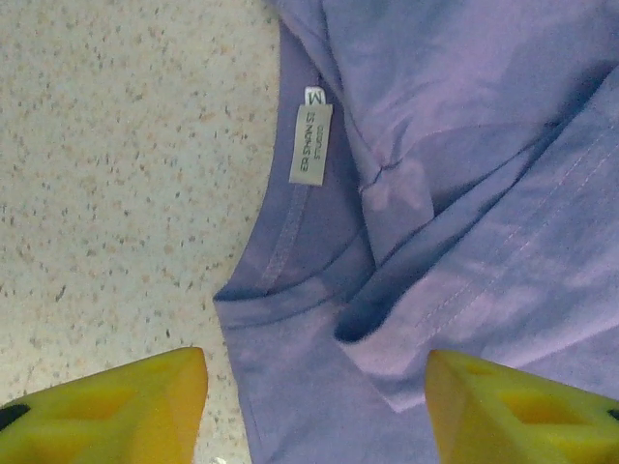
How far does the camera sit from point 463,51? A rough figure will do. Around 167 mm
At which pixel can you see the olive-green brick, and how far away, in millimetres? No olive-green brick in this image
The size label — depth? A rough figure will do. Around 187 mm
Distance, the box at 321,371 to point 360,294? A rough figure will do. Not found
